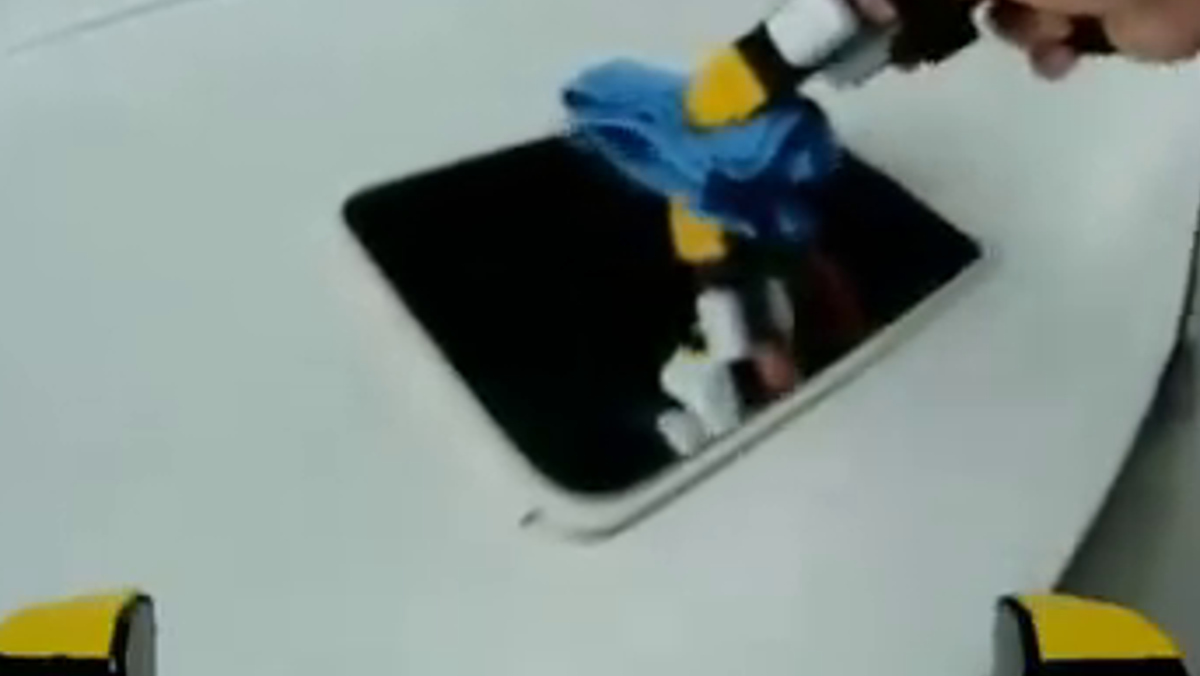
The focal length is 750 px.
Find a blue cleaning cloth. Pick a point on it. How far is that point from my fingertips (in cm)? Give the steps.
Where the fingertips would meet: at (537, 560), depth: about 12.4 cm
Blue cleaning cloth: at (750, 173), depth: about 28.9 cm
Ahead = object depth - fingertip depth = 28.9 - 12.4 = 16.5 cm
Right of the fingertips: about 8.2 cm
Down from the fingertips: about -9.0 cm
Straight-line distance = sqrt(ahead^2 + right^2 + down^2) = sqrt(16.5^2 + 8.2^2 + (-9.0)^2) = 20.5 cm
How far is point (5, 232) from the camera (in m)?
0.25
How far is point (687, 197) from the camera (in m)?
0.30
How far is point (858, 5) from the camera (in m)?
0.24
